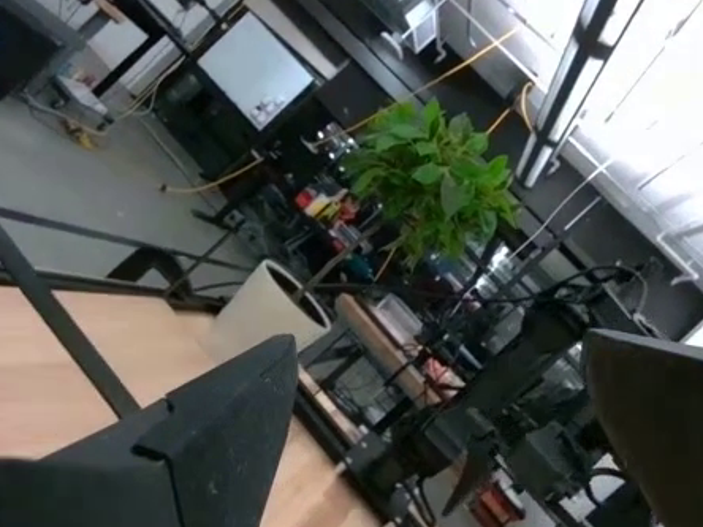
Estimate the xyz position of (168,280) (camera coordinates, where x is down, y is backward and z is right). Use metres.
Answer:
(0.023, -0.692, -0.238)

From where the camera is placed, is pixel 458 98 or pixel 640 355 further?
pixel 458 98

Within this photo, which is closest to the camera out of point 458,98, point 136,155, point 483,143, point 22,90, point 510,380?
point 483,143

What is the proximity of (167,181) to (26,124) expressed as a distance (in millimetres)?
1249

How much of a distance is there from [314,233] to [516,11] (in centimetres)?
213.4

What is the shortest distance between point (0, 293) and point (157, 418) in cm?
39.8

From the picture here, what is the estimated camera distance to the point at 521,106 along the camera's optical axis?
4.111 m

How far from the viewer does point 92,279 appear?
56.8 cm

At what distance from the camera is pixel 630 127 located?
3.438m

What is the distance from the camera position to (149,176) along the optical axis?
11.547 feet

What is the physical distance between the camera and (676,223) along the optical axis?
12.650 ft

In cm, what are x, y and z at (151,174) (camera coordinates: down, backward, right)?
(-60.1, -358.2, -134.9)

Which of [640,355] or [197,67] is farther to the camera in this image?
[197,67]

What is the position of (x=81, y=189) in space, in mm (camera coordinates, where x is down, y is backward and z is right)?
(-352, -2517, -1270)

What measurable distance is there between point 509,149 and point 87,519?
443.7 cm

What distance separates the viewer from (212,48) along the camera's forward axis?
12.239 ft

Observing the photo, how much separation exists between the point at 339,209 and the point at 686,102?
7.402ft

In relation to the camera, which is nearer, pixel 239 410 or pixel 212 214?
pixel 239 410

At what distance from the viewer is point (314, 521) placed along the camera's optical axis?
22.77 inches

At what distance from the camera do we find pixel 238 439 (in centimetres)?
7.9

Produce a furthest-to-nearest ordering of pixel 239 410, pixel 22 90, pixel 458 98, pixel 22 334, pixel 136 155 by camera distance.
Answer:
1. pixel 458 98
2. pixel 136 155
3. pixel 22 90
4. pixel 22 334
5. pixel 239 410

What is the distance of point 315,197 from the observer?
3.594 metres

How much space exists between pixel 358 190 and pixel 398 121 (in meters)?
0.094
